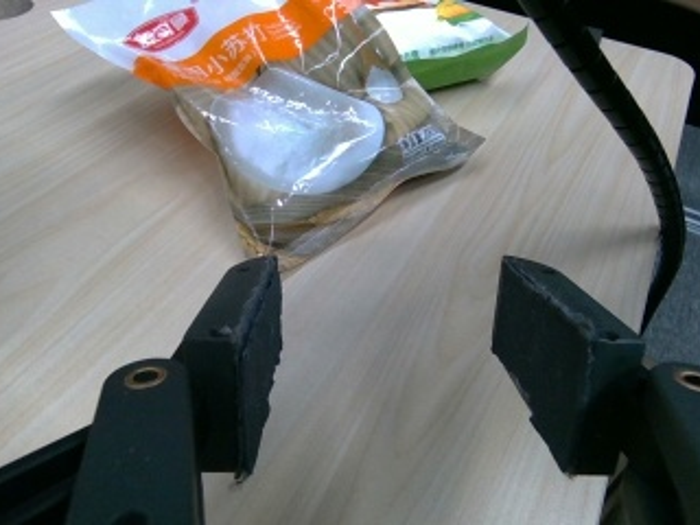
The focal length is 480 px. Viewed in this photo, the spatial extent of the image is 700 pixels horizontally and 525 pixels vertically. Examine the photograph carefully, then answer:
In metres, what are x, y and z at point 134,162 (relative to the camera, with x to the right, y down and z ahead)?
(-0.123, -0.057, 0.270)

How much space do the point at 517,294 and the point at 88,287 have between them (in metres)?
0.19

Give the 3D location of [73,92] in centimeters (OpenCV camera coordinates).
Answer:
(-18.3, -11.2, 31.2)

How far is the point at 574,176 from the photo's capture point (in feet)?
0.91

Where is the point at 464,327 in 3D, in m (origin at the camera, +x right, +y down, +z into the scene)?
(0.050, 0.028, 0.208)

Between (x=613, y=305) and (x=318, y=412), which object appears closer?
(x=318, y=412)

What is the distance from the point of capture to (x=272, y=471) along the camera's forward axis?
16.7 centimetres

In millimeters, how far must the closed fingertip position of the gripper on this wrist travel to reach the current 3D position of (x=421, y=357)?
93

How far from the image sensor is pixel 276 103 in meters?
0.25

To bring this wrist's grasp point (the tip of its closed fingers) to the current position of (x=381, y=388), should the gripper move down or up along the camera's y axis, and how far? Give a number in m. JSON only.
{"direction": "down", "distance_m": 0.042}

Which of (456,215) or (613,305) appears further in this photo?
(456,215)

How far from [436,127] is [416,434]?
0.558 feet

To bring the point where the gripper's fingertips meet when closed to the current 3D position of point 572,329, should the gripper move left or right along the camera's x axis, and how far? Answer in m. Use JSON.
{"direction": "right", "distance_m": 0.027}

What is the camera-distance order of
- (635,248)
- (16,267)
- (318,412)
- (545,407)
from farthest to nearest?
(635,248) → (16,267) → (318,412) → (545,407)

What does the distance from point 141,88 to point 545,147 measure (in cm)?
26.8

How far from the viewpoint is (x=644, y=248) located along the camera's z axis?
0.798ft

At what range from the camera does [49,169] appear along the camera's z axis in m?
0.26

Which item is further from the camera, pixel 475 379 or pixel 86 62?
pixel 86 62

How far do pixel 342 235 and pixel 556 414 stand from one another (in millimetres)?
168

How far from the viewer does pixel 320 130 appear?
0.801 ft

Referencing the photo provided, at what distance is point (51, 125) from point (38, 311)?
5.66 inches

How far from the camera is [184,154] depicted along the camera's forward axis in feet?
0.91

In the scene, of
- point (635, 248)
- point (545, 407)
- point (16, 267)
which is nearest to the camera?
point (545, 407)

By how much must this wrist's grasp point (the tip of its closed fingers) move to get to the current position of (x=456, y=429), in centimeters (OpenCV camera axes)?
(3.1, 5.6, 6.5)

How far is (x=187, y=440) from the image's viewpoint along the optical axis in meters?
0.06

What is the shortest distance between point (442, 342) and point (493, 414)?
3.5 centimetres

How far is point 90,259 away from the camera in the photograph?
0.22 metres
